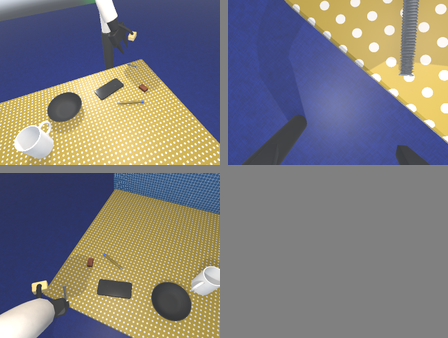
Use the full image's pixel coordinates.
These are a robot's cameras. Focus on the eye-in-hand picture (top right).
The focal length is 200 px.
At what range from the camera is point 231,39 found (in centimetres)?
107.5

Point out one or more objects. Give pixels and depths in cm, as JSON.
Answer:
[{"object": "bolt", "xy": [409, 19], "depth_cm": 13.8}]

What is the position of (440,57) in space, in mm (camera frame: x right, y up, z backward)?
(70, 18, -151)

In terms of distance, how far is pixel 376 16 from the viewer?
0.150 m

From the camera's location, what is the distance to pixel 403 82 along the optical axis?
15.3cm

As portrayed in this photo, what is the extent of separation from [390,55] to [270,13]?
105.2 centimetres

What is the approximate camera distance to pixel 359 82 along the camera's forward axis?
1.061m

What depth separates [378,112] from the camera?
106.9 centimetres

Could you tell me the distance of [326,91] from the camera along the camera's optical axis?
1073 mm

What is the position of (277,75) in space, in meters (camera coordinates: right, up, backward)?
(-0.330, 0.038, -1.078)

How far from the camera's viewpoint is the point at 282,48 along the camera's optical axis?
3.496 ft

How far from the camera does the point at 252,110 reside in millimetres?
1100
